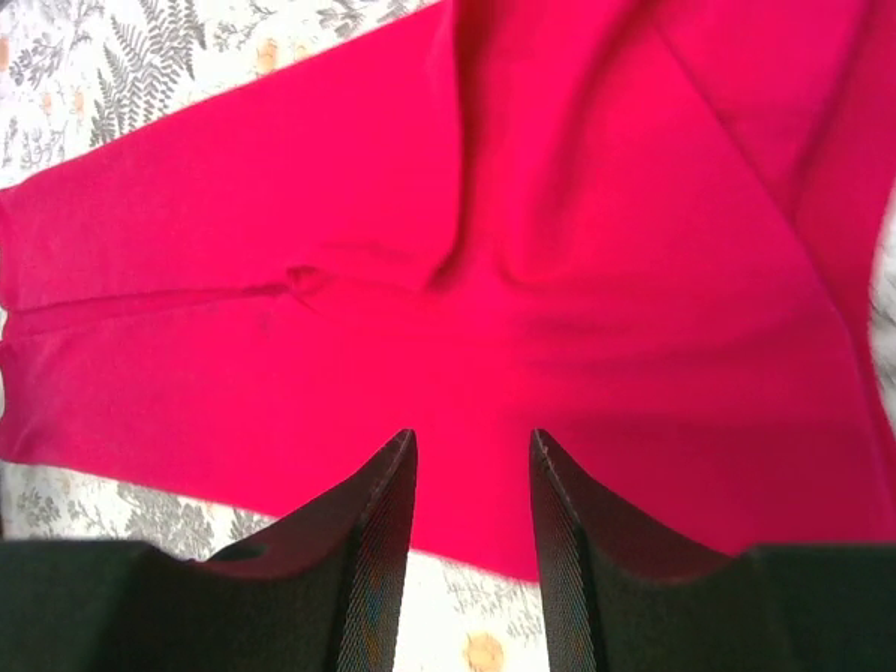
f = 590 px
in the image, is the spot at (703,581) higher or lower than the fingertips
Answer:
lower
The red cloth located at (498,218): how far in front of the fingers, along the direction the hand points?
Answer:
0.103 metres
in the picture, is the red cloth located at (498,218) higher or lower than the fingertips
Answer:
higher
